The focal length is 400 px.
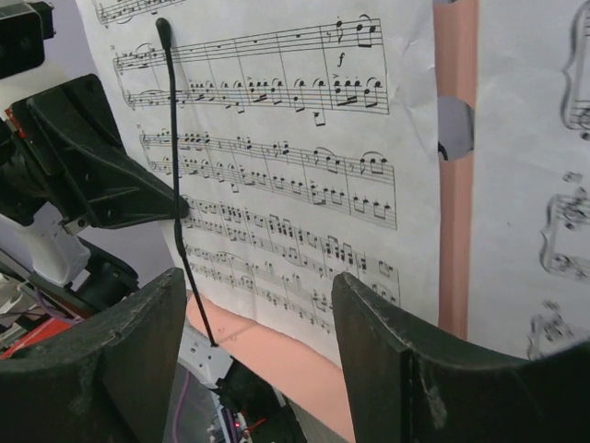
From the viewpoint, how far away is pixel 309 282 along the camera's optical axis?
0.669 ft

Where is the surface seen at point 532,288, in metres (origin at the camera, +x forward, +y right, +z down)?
(0.121, 0.069, 0.020)

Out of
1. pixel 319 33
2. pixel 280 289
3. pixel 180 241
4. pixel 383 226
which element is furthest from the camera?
pixel 180 241

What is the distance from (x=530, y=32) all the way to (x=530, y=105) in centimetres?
1.6

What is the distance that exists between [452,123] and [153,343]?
0.329ft

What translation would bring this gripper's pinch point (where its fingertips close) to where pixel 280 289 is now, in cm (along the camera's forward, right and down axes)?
(7.9, 0.5, 1.9)

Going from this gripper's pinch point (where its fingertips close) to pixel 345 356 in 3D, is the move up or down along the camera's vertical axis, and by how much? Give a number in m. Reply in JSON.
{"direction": "down", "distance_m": 0.022}

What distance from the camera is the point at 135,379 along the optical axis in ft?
0.29

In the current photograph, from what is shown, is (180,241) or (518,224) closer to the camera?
(518,224)

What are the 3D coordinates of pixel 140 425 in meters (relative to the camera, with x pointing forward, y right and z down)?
(0.091, -0.037, 0.048)

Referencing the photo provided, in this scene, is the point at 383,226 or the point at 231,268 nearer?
the point at 383,226

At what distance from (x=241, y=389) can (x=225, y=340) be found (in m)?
0.40

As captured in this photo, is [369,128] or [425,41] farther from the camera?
[369,128]

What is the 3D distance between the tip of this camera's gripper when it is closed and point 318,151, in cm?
5.2

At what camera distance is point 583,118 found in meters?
0.09

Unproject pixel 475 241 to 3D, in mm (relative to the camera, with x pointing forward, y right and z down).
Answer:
(126, 55, 6)

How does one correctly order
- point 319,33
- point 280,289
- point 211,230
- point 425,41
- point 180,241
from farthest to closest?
1. point 180,241
2. point 211,230
3. point 280,289
4. point 319,33
5. point 425,41

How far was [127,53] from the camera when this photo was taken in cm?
20.8

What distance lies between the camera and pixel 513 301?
126mm

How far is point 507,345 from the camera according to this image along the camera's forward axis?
13.5cm

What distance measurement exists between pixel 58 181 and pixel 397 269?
241 millimetres

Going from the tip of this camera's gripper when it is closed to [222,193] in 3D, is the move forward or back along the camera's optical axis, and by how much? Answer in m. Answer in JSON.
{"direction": "forward", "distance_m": 0.073}

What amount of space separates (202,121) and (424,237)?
122 millimetres

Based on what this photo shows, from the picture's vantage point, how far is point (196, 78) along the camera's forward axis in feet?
0.60

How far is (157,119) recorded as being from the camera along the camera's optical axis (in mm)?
222

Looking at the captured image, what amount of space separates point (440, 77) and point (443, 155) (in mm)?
22

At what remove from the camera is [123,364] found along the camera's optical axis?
0.08m
